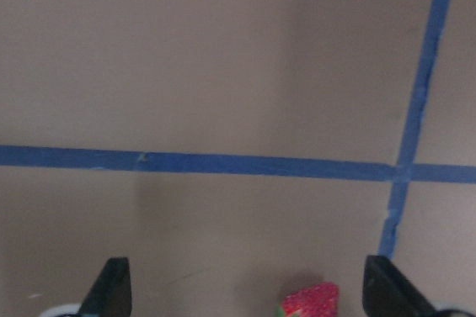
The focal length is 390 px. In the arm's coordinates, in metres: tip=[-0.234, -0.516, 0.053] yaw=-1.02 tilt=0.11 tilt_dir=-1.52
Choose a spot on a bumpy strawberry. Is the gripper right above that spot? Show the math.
Bumpy strawberry: pixel (307, 314)
Where the gripper would land: (231, 221)
Offset right in the image ~ 0.041 m
Offset up in the image ~ -0.054 m
Image right, in the arm's axes = (cos(yaw), sin(yaw)) = (cos(-1.02), sin(-1.02)) = (0.523, -0.852)
Image up, in the arm's axes = (-sin(yaw), cos(yaw)) = (0.852, 0.523)
Move = offset right * image right + offset up * image up = 0.041 * (0.523, -0.852) + (-0.054) * (0.852, 0.523) = (-0.025, -0.063) m
New position = tip + move = (-0.234, -0.516) + (-0.025, -0.063) = (-0.259, -0.579) m
Distance to move = sqrt((-0.025)**2 + (-0.063)**2) = 0.068 m
Lined up (within 0.02 m)? 0.068 >= 0.02, so no
